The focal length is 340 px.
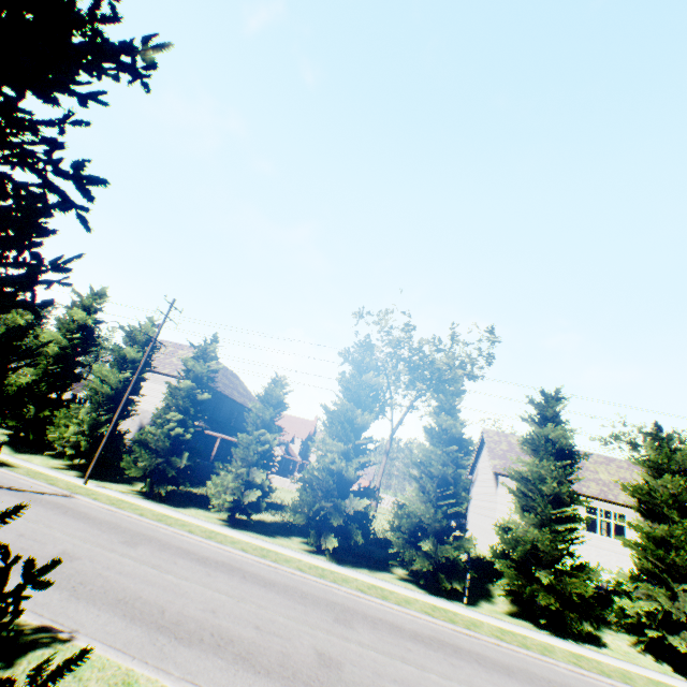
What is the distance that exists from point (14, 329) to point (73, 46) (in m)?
2.20

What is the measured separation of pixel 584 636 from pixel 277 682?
661 inches

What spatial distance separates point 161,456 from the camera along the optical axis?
21.5 metres

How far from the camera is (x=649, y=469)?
59.0 feet

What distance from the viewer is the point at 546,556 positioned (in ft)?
54.4

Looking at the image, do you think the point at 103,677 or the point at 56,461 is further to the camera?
the point at 56,461

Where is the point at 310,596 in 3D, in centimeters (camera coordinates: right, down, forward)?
(-116, 895, 1216)

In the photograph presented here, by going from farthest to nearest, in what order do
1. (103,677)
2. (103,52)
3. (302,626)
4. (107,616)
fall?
(302,626) → (107,616) → (103,677) → (103,52)

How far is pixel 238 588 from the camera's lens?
36.4 ft

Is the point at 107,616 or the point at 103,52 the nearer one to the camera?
the point at 103,52

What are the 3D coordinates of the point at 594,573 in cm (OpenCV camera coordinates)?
(1183, 1087, 1622)

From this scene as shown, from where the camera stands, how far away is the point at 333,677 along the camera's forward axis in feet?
25.2

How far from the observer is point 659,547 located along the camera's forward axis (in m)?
16.7

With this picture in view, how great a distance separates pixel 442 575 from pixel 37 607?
15337 mm

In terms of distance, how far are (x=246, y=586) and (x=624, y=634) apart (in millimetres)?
18282

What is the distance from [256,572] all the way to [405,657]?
6101mm

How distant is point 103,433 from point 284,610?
1994cm

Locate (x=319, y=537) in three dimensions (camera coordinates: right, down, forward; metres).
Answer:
(-1.27, 10.17, 18.03)

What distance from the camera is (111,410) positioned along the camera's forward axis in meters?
23.2

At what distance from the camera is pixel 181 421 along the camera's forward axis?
872 inches

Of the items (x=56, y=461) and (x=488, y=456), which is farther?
(x=488, y=456)

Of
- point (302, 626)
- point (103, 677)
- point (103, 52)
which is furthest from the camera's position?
point (302, 626)

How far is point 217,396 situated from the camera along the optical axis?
108ft
